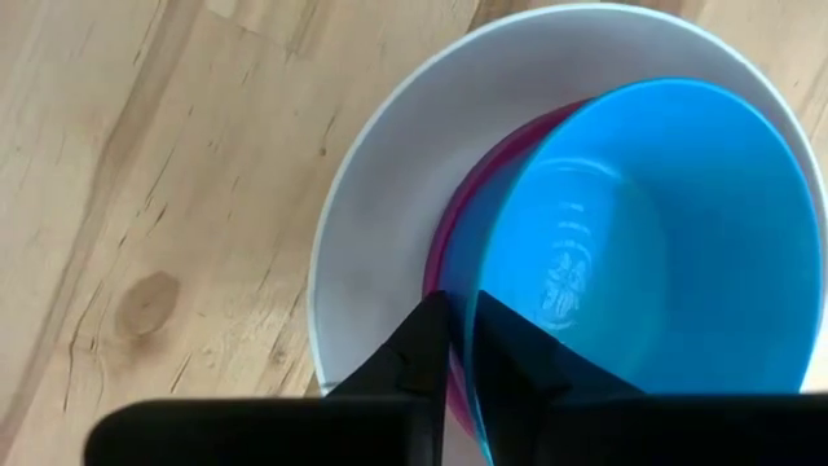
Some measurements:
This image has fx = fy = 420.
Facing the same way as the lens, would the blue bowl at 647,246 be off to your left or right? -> Right
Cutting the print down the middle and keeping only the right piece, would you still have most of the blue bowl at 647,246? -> Yes
